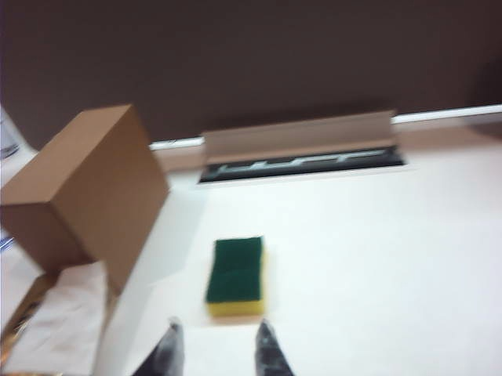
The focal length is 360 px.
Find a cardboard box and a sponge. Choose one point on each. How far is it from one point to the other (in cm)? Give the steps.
Cardboard box: pixel (82, 204), depth ≈ 42.9 cm
Sponge: pixel (234, 294), depth ≈ 42.5 cm
Gap in the image plane ≈ 21.1 cm
Depth gap = 42.9 − 42.5 = 0.4 cm
Distance = √(gap in the image plane² + depth gap²) = √(21.1² + 0.4²) = 21.1 cm
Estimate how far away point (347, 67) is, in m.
0.64
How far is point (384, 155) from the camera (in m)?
0.64
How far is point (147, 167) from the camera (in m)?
0.59
